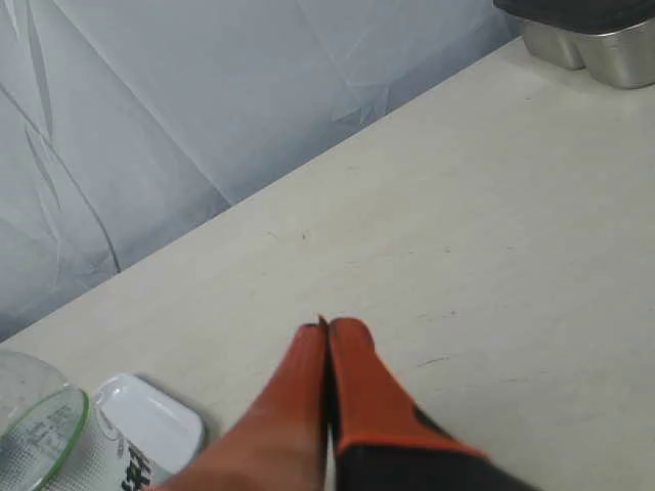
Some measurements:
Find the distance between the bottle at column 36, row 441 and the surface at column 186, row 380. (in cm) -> approximately 25.7 centimeters
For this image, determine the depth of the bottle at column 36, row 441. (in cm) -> approximately 21.3 centimeters
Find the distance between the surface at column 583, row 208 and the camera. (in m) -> approximately 0.372 meters
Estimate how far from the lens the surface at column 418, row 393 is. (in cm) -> approximately 32.5 centimeters
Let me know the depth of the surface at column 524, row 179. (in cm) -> approximately 43.1 centimeters
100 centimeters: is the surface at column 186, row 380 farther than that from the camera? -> no
